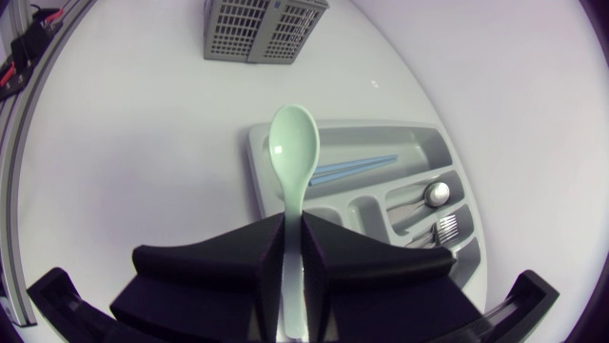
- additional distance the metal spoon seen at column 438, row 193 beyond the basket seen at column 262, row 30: 0.077 m
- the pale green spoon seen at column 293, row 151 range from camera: 0.101 m
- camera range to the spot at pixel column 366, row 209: 0.226 m
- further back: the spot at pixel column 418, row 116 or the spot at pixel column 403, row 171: the spot at pixel column 418, row 116
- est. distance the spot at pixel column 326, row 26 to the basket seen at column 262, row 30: 0.309 m
